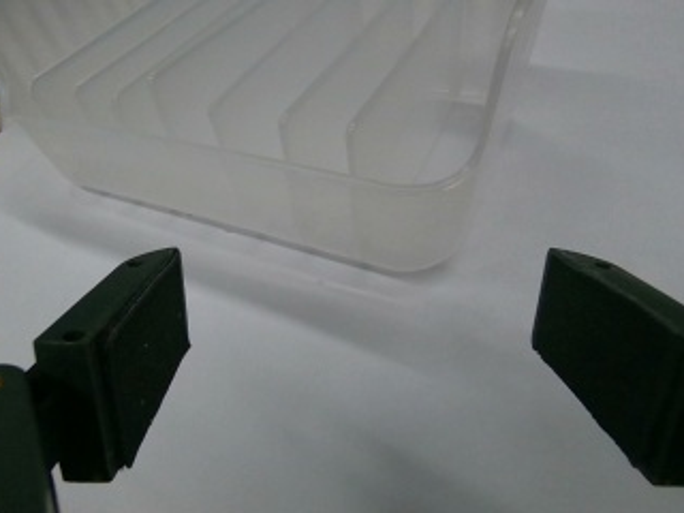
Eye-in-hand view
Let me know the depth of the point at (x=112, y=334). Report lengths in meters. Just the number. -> 0.065
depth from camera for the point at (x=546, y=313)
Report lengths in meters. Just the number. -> 0.101
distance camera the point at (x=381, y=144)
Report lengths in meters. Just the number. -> 0.160
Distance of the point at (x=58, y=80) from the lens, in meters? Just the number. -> 0.203
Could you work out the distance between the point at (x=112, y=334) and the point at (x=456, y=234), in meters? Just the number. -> 0.121
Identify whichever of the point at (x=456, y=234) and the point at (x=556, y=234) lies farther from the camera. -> point at (x=556, y=234)
